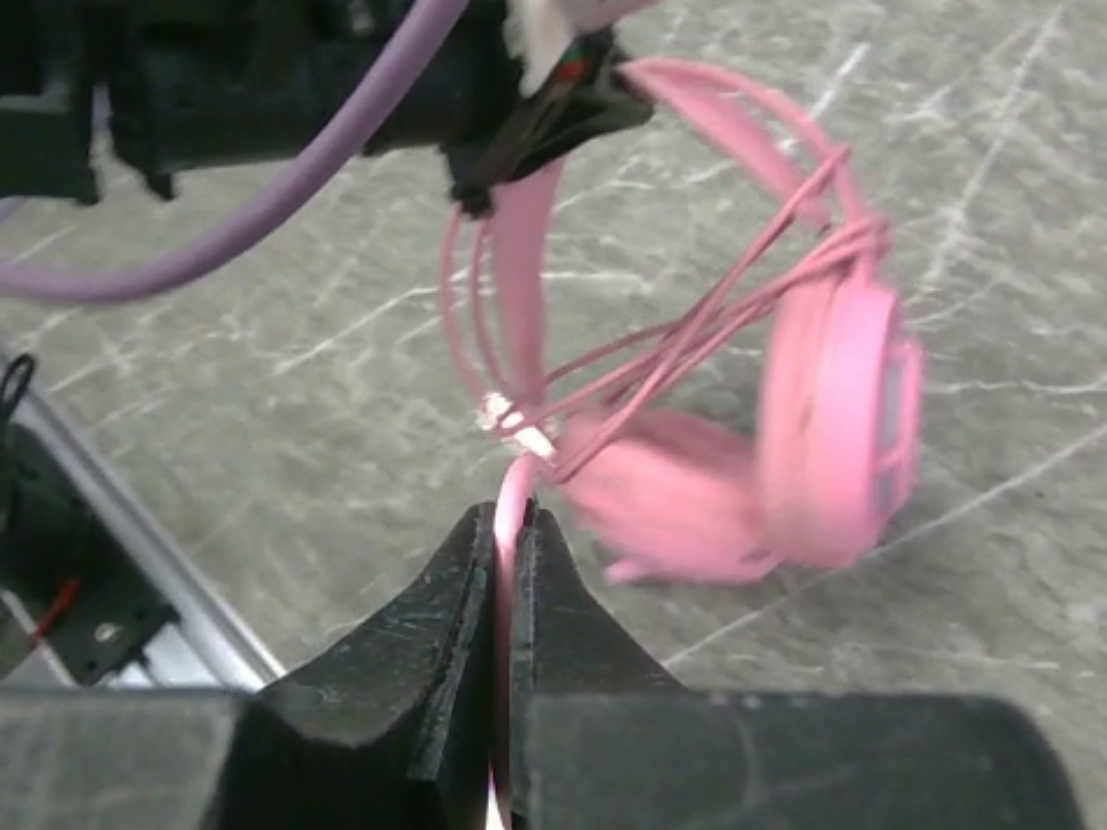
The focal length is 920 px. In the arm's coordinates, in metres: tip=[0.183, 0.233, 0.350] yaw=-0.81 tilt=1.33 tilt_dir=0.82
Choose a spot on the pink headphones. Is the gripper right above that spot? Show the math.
Pink headphones: at (696, 501)
Spot straight below the gripper: (709, 743)
Gap right in the picture ≈ 0.014 m
Gap up in the picture ≈ 0.071 m
Picture right, in the arm's axes = (cos(yaw), sin(yaw)) = (cos(-0.81), sin(-0.81)) = (0.689, -0.724)
Picture up, in the arm's axes = (-sin(yaw), cos(yaw)) = (0.724, 0.689)
Move = gap right * picture right + gap up * picture up = 0.014 * (0.689, -0.724) + 0.071 * (0.724, 0.689) = (0.061, 0.039) m
Target = tip + move = (0.183, 0.233) + (0.061, 0.039) = (0.244, 0.272) m
Distance to move = sqrt(0.061^2 + 0.039^2) = 0.072 m
Lined up (within 0.02 m)? 0.072 >= 0.02, so no
